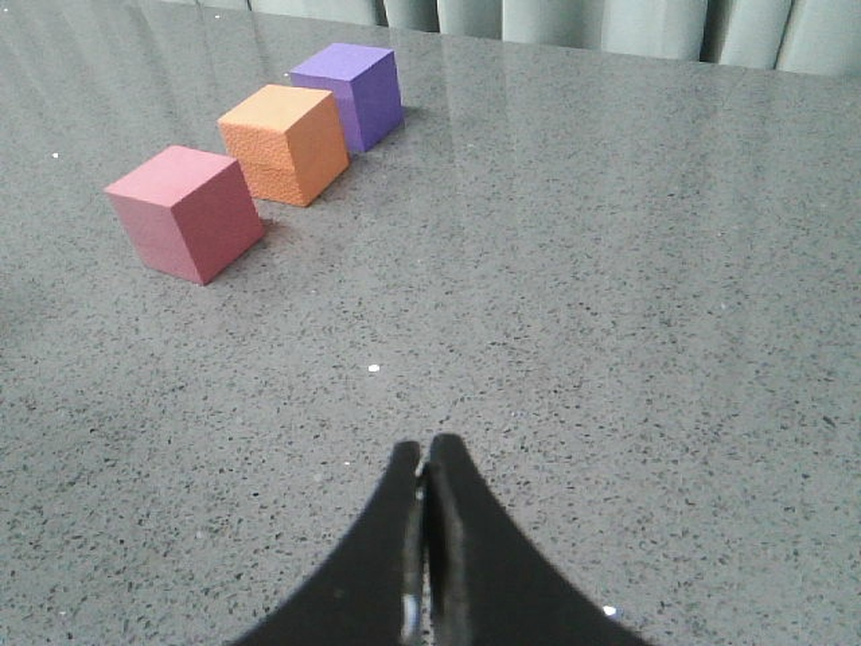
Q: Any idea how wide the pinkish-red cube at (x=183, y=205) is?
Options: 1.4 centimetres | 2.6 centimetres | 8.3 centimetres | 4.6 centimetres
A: 8.3 centimetres
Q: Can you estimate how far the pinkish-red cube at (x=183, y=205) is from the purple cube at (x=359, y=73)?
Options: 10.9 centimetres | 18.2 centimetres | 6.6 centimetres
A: 18.2 centimetres
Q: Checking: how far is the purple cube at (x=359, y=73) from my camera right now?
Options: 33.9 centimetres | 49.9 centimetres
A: 49.9 centimetres
